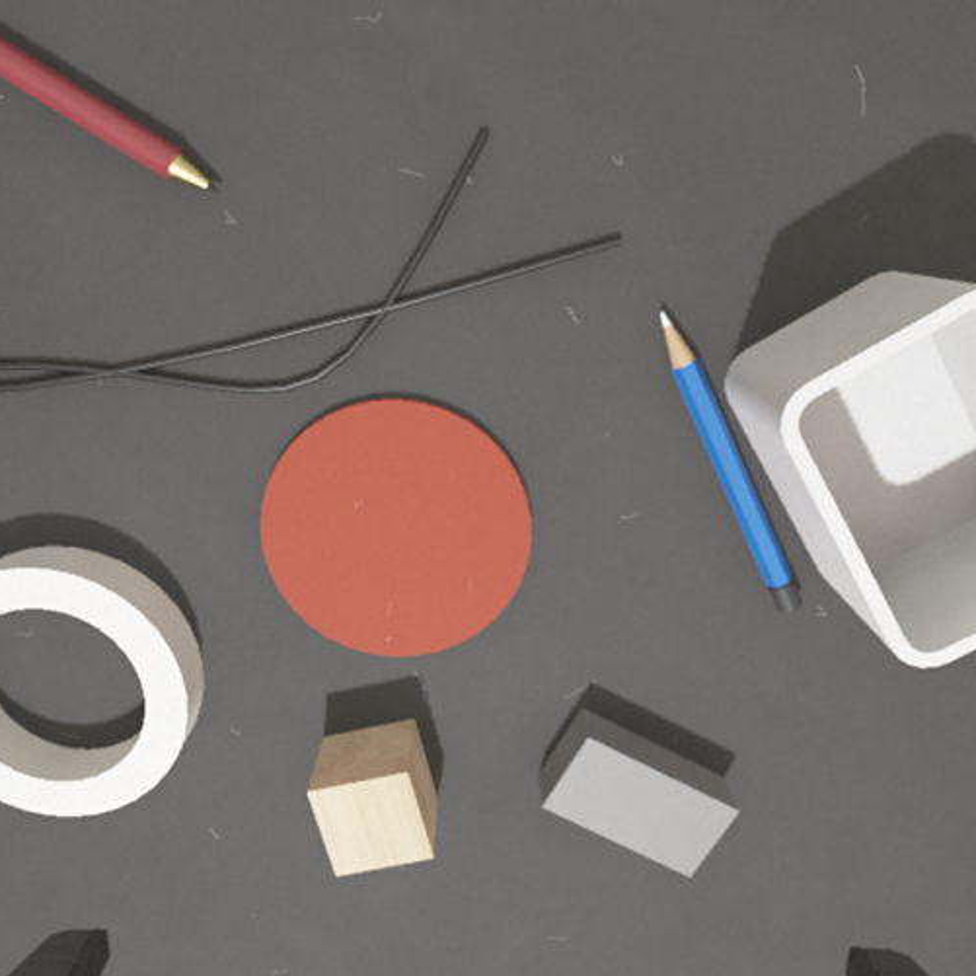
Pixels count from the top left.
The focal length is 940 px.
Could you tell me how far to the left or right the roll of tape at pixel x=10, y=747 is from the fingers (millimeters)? Left: 189 millimeters.
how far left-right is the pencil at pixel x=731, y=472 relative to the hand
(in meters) Right: 0.092 meters.
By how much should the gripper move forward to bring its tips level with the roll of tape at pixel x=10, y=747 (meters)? 0.233 meters.
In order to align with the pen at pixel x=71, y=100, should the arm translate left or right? Left.
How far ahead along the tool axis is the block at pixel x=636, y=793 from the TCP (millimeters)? 224 millimeters.
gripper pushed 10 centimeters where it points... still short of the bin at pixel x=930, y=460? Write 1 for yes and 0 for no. 1
